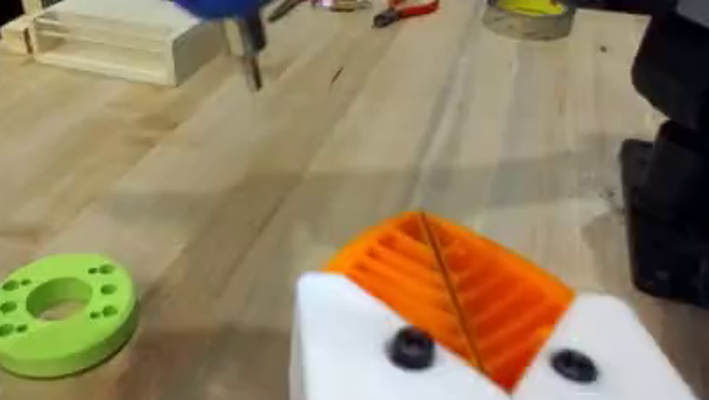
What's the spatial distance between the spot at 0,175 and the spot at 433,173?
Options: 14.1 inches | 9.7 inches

14.1 inches

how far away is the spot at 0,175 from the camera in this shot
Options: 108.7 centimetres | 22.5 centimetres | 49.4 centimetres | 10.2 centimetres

49.4 centimetres

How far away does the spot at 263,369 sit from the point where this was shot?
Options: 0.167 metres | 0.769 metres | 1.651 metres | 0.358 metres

0.358 metres

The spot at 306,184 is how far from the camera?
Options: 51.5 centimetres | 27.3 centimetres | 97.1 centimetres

51.5 centimetres

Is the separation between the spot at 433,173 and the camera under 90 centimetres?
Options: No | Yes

Yes

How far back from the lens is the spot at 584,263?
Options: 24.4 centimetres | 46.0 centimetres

46.0 centimetres

